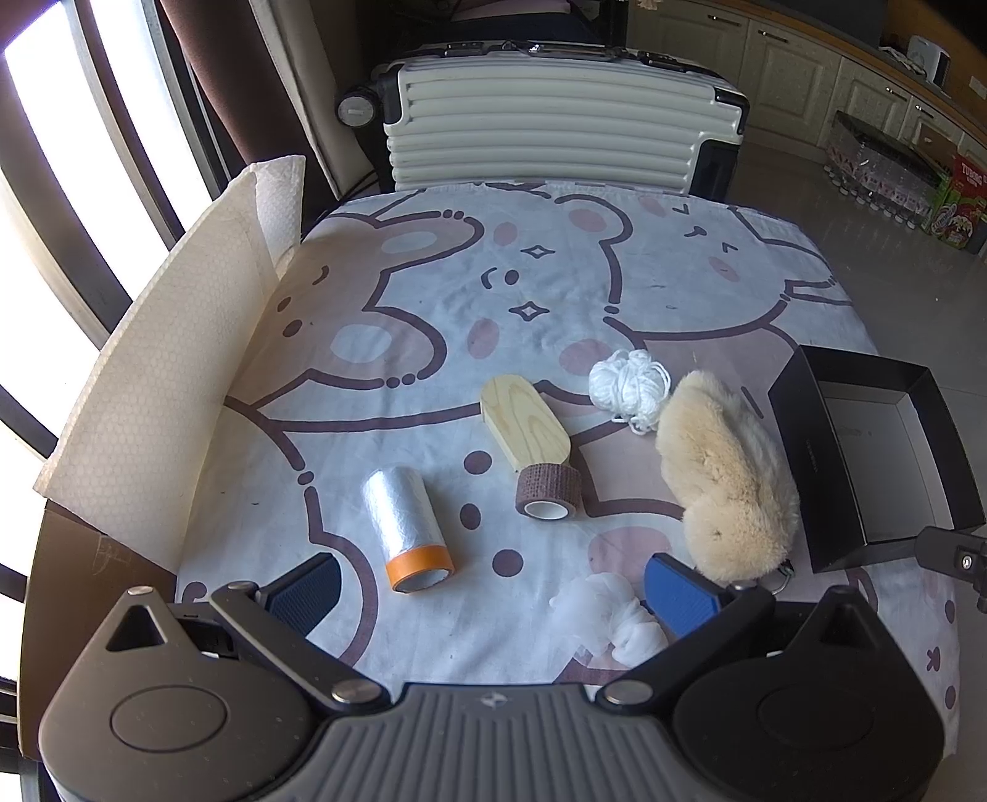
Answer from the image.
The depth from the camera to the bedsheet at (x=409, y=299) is 18 inches.
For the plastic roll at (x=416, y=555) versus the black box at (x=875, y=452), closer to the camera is the plastic roll.
